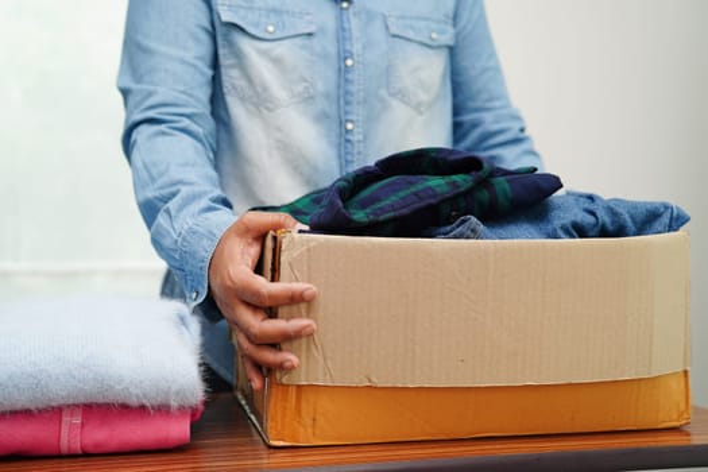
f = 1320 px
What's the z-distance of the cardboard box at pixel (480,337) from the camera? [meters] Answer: 1.276 m
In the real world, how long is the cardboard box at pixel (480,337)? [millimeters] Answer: 440 mm
